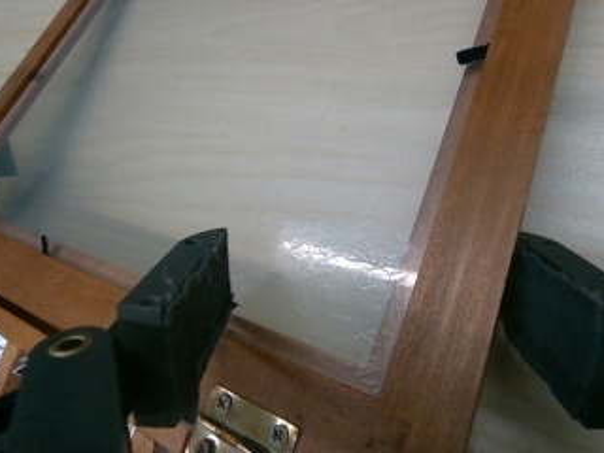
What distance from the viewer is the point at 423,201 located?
0.13m

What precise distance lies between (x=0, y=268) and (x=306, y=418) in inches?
5.05

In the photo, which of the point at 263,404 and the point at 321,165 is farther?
the point at 321,165

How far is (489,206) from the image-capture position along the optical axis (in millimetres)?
87

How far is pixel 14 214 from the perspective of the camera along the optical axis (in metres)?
0.25

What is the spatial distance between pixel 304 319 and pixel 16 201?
0.21 metres

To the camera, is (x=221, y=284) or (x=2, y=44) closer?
(x=221, y=284)

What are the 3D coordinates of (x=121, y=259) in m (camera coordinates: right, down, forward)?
(-0.083, 0.015, 0.195)

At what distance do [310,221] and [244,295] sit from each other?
0.124ft

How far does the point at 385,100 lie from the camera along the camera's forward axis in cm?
15.1

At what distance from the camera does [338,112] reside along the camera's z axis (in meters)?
0.16

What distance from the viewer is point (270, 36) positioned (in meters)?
0.19

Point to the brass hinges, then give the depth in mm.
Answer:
[250,425], 88 mm

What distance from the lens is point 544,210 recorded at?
0.382 feet

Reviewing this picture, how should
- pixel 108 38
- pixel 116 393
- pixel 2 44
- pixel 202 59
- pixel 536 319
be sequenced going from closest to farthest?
pixel 116 393, pixel 536 319, pixel 202 59, pixel 108 38, pixel 2 44

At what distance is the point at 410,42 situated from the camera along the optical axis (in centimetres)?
15.2

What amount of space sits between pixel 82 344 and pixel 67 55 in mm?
268

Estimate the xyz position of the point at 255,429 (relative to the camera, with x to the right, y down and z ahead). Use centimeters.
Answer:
(-1.0, 4.3, 8.7)
